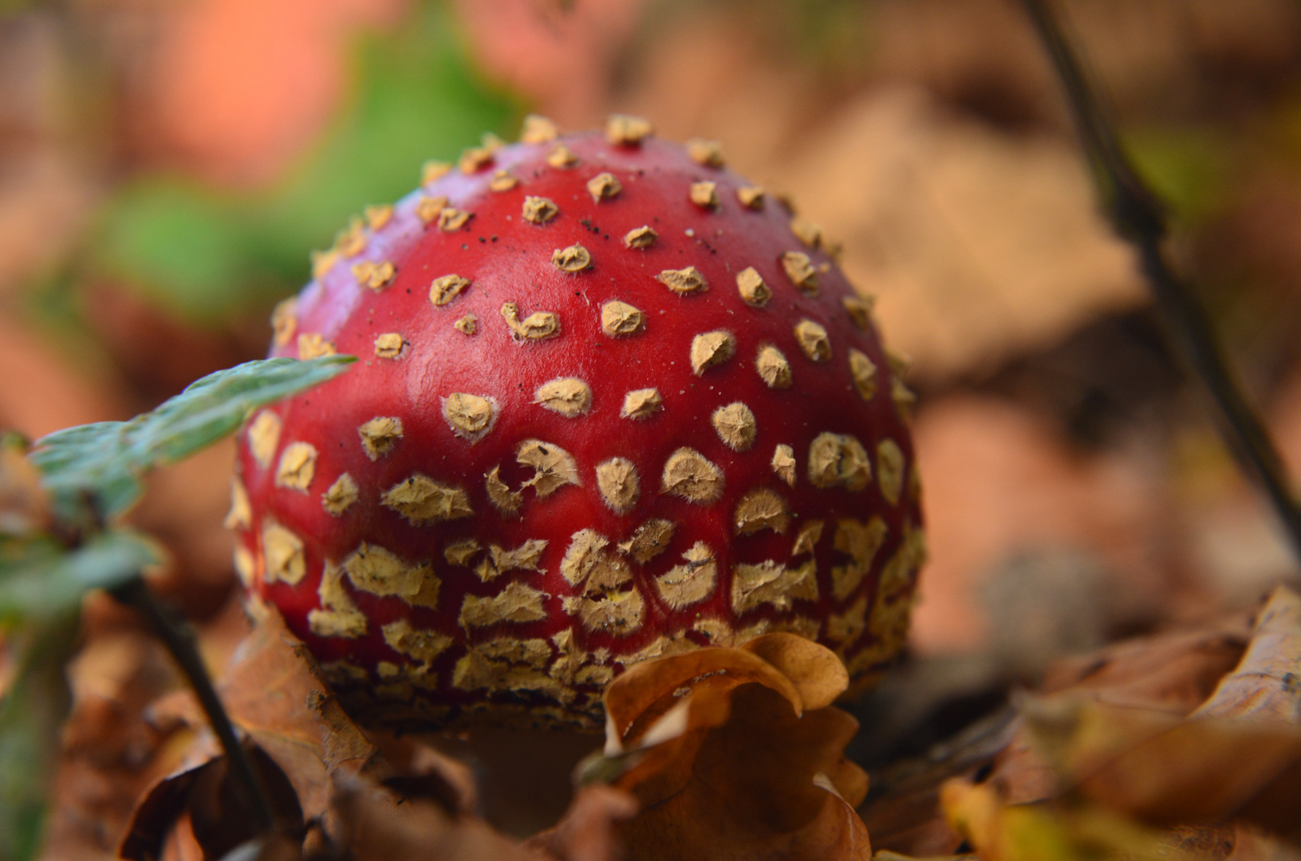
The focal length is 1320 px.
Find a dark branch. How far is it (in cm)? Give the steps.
Location: (203, 691)
Opposite edges: (138, 579), (273, 826)
Apparent span = √((273 - 138)² + (826 - 579)²) = 281 px
Actual span ≈ 2.3 cm
Depth = focal length · actual span / apparent span = 1320 · 2.3 / 281 = 10.8 cm
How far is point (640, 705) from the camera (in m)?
0.123
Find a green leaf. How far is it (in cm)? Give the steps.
Location: (165, 434)
Opposite edges: (49, 488), (352, 358)
Apparent span = √((352 - 49)² + (488 - 358)²) = 330 px
Actual span ≈ 2.5 cm
Depth = focal length · actual span / apparent span = 1320 · 2.5 / 330 = 10.0 cm
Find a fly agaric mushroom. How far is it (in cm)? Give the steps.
Location: (577, 440)
Opposite edges: (234, 502), (895, 377)
Apparent span = √((895 - 234)² + (502 - 377)²) = 673 px
Actual span ≈ 6.8 cm
Depth = focal length · actual span / apparent span = 1320 · 6.8 / 673 = 13.3 cm
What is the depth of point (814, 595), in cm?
13.6
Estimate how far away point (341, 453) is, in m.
0.133
